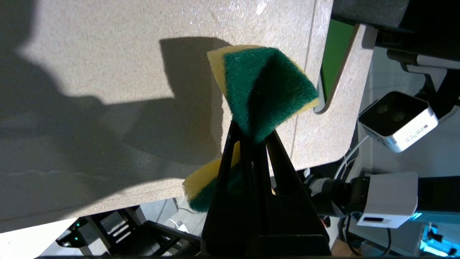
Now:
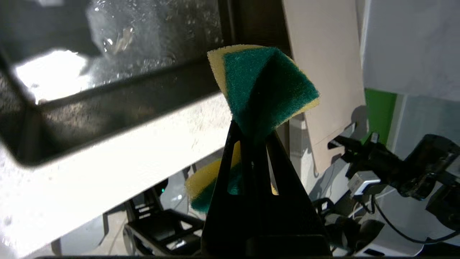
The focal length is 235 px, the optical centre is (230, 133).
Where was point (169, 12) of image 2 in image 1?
out of view
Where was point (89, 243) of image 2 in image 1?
out of view
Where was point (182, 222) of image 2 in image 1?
[163, 236]
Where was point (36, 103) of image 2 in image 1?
out of view
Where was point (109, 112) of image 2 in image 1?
out of view
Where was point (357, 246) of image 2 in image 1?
[352, 215]
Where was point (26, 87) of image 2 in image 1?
out of view
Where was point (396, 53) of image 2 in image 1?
out of view
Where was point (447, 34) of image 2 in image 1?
out of view
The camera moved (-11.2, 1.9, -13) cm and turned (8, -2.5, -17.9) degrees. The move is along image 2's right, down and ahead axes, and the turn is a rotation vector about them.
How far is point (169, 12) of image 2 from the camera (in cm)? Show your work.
Match in image 1: out of view, so can't triangulate
Depth ≈ 50.1 cm
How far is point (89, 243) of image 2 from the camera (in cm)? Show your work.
Match in image 1: out of view, so can't triangulate
Depth ≈ 94.7 cm
